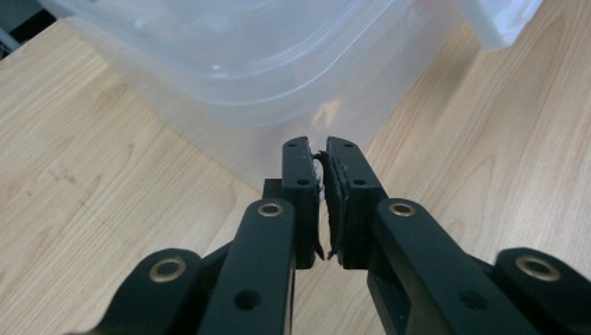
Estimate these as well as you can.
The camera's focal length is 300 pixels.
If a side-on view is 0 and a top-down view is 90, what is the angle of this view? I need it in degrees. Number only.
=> 59
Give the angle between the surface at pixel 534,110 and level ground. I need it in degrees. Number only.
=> 0
